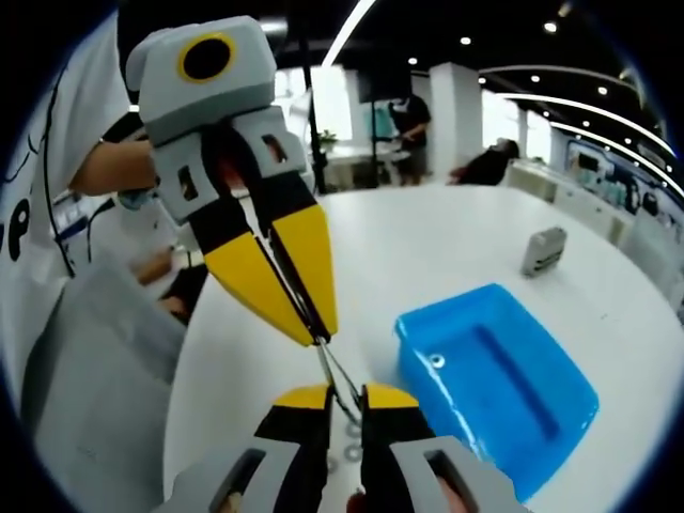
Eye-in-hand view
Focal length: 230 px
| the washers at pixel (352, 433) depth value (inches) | 5.6 |
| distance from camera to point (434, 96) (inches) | 107.4 |
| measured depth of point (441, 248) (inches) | 14.1 |
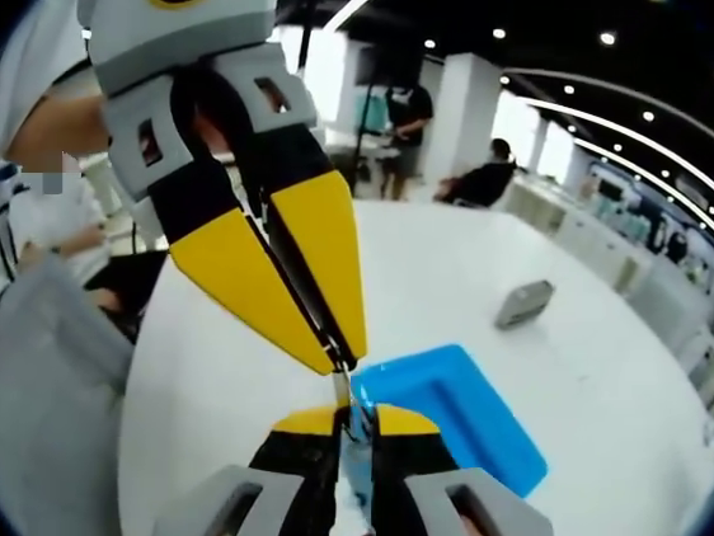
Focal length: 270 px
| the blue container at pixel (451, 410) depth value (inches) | 9.4 |
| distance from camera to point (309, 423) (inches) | 3.2 |
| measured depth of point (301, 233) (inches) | 2.8 |
